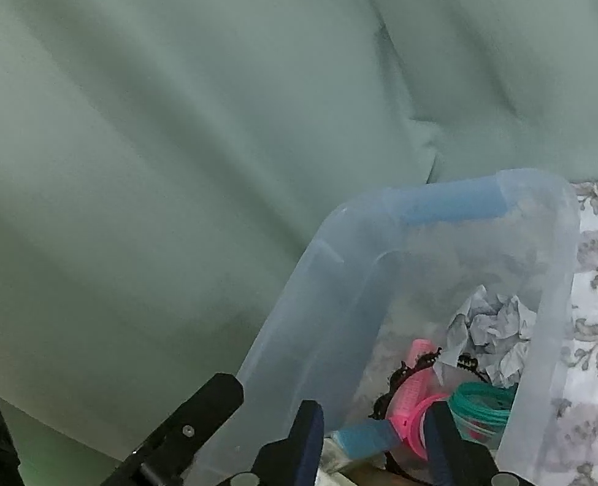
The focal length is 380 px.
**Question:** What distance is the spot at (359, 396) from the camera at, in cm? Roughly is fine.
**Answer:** Around 38 centimetres.

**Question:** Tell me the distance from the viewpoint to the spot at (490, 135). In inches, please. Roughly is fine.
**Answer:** Around 15 inches.

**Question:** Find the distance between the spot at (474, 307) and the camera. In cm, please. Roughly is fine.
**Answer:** Around 25 centimetres.

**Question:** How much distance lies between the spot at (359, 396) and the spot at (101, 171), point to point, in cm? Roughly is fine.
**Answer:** Around 34 centimetres.

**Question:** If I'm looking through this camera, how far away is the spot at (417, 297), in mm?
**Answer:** Around 416 millimetres.

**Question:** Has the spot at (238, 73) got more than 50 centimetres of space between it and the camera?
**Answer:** No.

